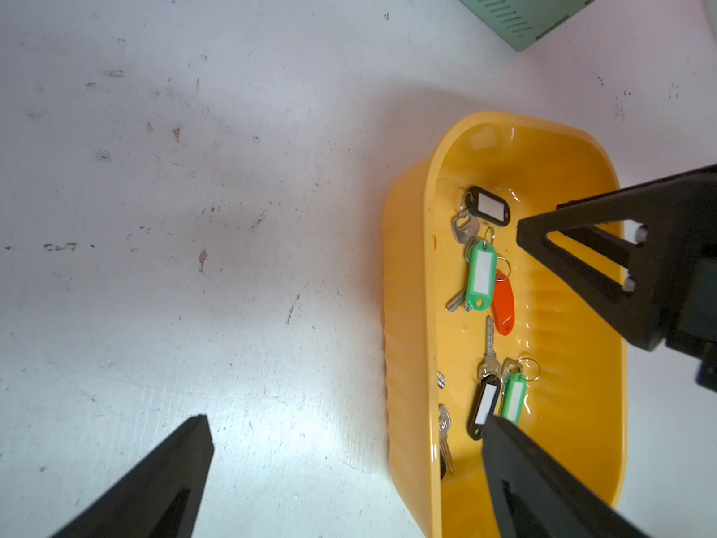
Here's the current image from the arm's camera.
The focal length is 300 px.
Facing the lens head-on, would the yellow storage box @ (535, 161) be off to your right or left?
Answer:
left
If the camera turned away from the black-tagged key @ (487, 393) by mistake, from which edge of the view would the black-tagged key @ (487, 393) leave, right or left?
Answer:
right
If a wipe transition reveals the image starting from the left edge, is the gripper revealed before or after the red tag @ (502, 303)?
Answer:
before
If a marble started at the green-tagged key @ (481, 254) and rolled straight toward the right edge of the photo, would it cross the photo's centre line?
Answer:
no
Which way should the gripper move sideways to bump into the green-tagged key @ (481, 254), left or right, from the camera's view?
Answer:
right
